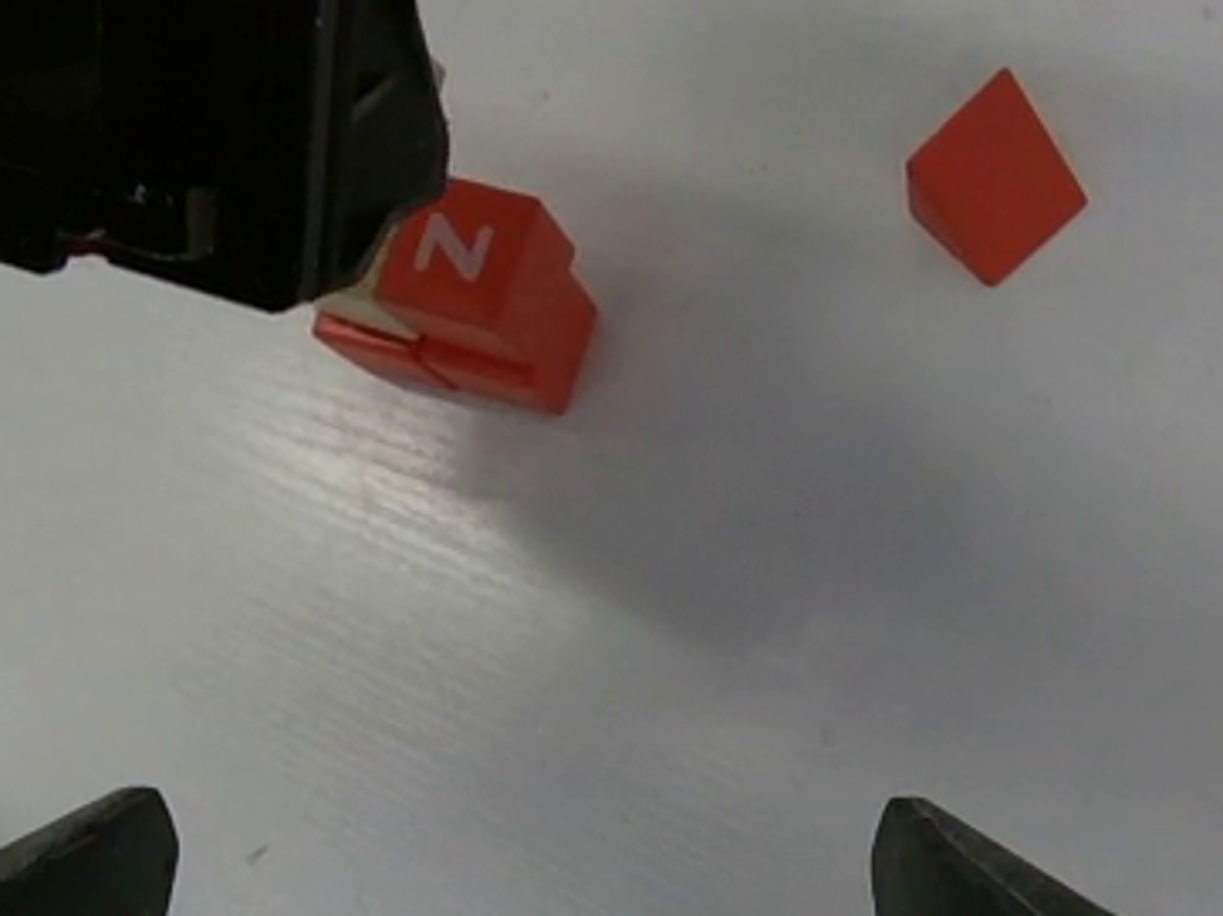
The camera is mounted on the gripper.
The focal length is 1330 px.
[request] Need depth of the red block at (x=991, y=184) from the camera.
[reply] It's about 29.5 cm away.
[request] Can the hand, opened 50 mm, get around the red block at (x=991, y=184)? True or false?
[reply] true
